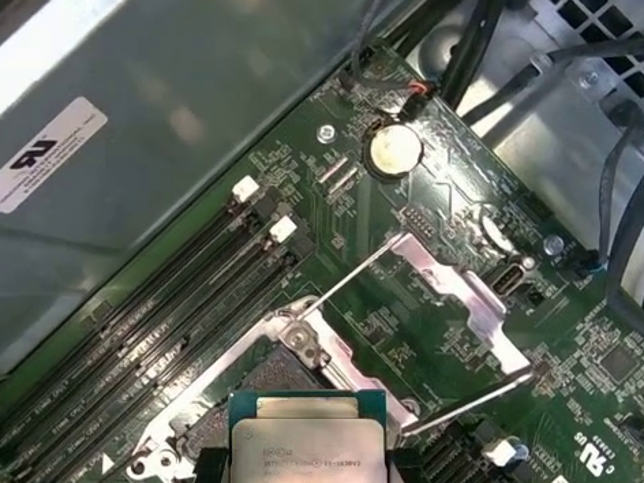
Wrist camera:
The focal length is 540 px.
In camera coordinates, point x=427, y=131 has a depth of 22.3 centimetres.
Going straight from point x=319, y=415 to point x=419, y=336 covers 7.3 centimetres.
Seen from the camera, point x=287, y=118 lies at a depth of 22.1 centimetres.
The depth at point x=319, y=415 is 15.8 centimetres.
